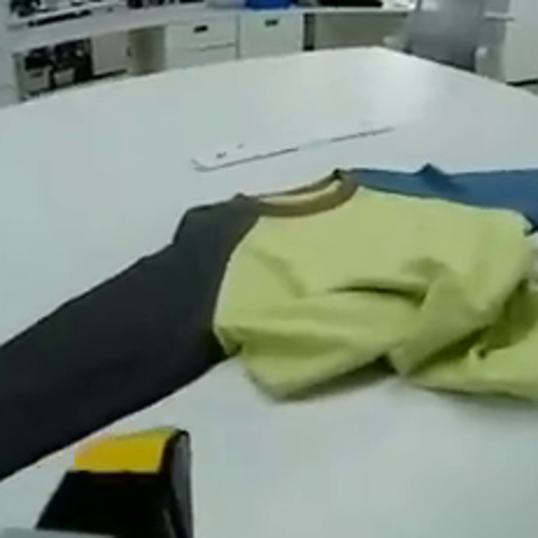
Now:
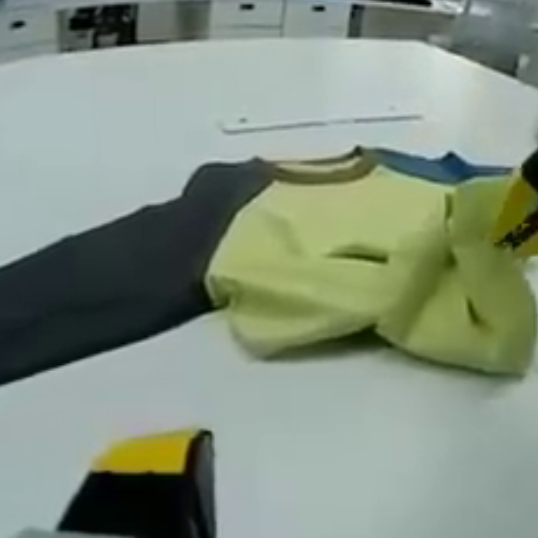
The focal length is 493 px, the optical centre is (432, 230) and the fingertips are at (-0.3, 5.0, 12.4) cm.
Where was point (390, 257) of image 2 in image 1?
[392, 284]
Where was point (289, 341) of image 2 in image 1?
[305, 380]
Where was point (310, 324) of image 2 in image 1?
[323, 362]
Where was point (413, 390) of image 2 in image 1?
[431, 418]
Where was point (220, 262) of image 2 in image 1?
[224, 309]
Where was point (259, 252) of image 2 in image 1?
[262, 295]
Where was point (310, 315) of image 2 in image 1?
[322, 353]
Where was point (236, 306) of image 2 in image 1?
[248, 352]
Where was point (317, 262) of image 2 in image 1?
[321, 298]
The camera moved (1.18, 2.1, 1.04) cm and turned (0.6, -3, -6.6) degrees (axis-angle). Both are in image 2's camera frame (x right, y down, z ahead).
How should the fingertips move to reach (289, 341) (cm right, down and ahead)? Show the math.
Same point in image 1: (305, 380)
Lens distortion: too large to triangulate
Depth ≈ 26.7 cm
Right of the camera ≈ -8.1 cm
Down from the camera ≈ 6.3 cm
From the fingertips = (right, down, depth) − fingertips = (-8.1, 6.3, 26.7) − (-0.3, 5.0, 12.4) = (-7.8, 1.3, 14.3) cm
Between the fingers? no
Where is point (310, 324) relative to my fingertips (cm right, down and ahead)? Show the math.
Same point in image 1: (323, 362)
Lens distortion: too large to triangulate
Depth ≈ 27.6 cm
Right of the camera ≈ -7.0 cm
Down from the camera ≈ 5.5 cm
From the fingertips = (right, down, depth) − fingertips = (-7.0, 5.5, 27.6) − (-0.3, 5.0, 12.4) = (-6.7, 0.5, 15.2) cm
Between the fingers? no
